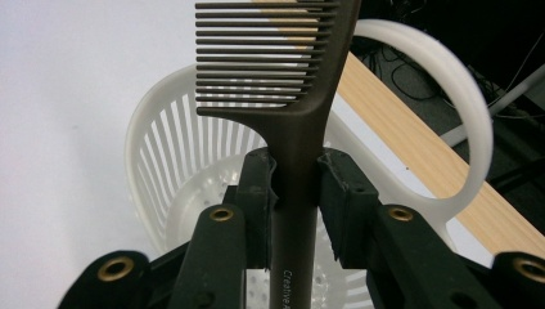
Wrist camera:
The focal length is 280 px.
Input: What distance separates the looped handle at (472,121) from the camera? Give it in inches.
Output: 3.2 inches
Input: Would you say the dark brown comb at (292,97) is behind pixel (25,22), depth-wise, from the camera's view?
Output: No
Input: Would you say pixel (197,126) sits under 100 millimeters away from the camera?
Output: No
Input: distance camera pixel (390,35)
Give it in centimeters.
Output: 9.1 centimeters
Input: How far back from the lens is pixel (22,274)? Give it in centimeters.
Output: 14.8 centimeters
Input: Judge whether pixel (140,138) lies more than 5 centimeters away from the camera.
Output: Yes
